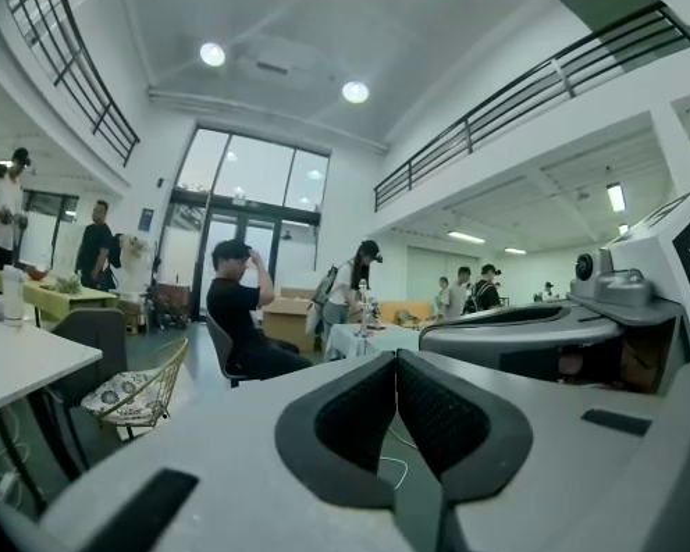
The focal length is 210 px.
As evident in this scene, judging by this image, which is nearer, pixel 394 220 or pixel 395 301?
pixel 394 220

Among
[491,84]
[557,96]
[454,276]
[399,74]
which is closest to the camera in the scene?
[557,96]

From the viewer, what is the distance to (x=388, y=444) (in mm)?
1272

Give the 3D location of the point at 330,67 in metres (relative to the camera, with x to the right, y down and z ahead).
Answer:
(-0.508, -4.037, 3.034)

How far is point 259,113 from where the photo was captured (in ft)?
13.10

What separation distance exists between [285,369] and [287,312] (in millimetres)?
2049

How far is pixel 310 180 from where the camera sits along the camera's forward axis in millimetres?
4948

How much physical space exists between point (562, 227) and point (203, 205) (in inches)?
316.02

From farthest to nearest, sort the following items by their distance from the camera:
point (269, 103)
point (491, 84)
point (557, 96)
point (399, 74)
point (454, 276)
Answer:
point (454, 276) > point (269, 103) > point (399, 74) > point (491, 84) > point (557, 96)

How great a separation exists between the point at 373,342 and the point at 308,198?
4.29 m

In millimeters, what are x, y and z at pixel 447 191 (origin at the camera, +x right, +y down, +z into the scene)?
(1455, -1225, 2639)

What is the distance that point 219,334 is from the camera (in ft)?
4.05

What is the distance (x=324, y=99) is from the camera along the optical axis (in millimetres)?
3861

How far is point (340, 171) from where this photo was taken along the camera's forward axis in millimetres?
4937

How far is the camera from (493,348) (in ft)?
0.27

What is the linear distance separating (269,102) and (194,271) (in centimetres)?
400.4

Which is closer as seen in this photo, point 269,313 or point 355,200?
point 269,313

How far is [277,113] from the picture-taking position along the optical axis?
393.9 cm

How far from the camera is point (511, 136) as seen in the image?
1579mm

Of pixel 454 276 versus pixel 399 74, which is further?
pixel 454 276

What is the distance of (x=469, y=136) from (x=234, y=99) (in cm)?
495.1

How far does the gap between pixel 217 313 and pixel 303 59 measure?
4602mm

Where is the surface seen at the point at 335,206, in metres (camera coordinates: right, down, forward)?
(-0.248, -1.646, 4.886)
